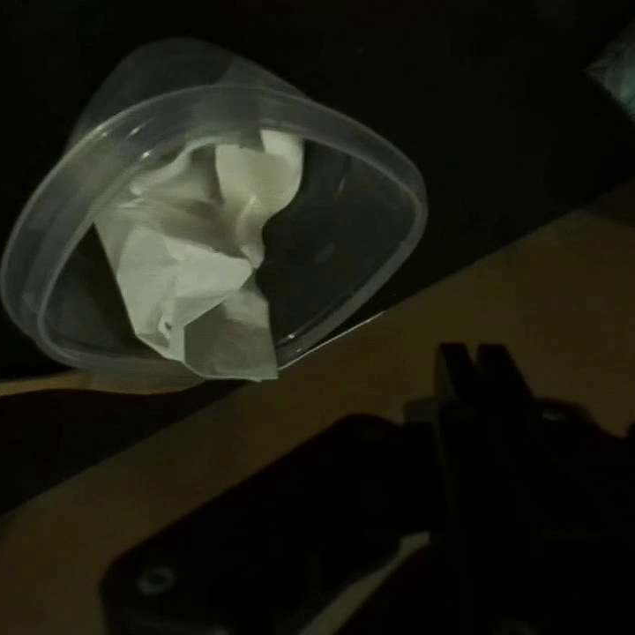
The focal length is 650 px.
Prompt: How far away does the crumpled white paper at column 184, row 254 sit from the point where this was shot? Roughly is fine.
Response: It's 0.26 m away.

